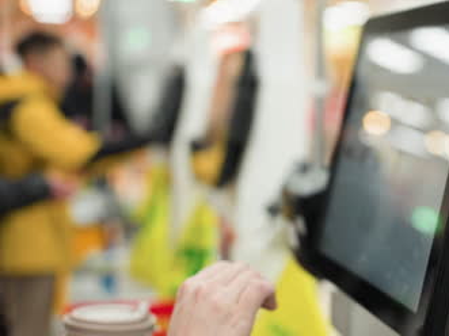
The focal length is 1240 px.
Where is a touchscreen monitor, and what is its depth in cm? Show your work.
Pixel: (399, 153)
Edge pixels: (369, 281), (432, 26)
Apparent size = √((432 − 369)² + (281 − 26)²) = 263 px
Physical size ≈ 23.0 cm
Depth = focal length × physical size ÷ apparent size = 1240 × 23.0 ÷ 263 = 108.4 cm
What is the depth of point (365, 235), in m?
1.132
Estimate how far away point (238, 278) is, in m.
1.105
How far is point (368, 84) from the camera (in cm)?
119.9
